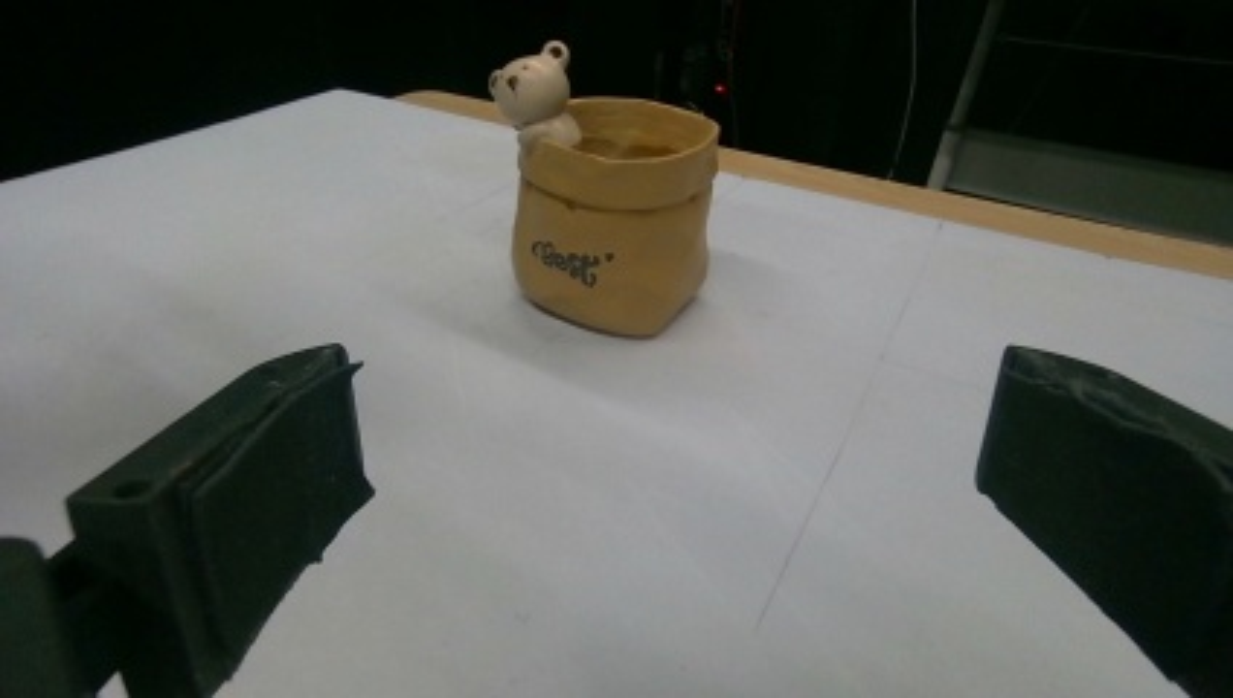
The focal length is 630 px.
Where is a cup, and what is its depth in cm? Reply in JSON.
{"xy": [617, 219], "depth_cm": 22.8}
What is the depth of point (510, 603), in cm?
16.7
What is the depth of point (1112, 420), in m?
0.070
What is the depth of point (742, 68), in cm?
189.7
